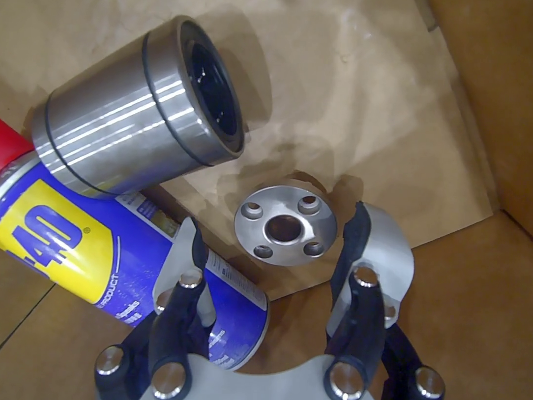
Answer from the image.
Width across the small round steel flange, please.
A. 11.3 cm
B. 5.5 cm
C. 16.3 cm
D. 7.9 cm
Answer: B
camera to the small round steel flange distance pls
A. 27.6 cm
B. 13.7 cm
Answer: B
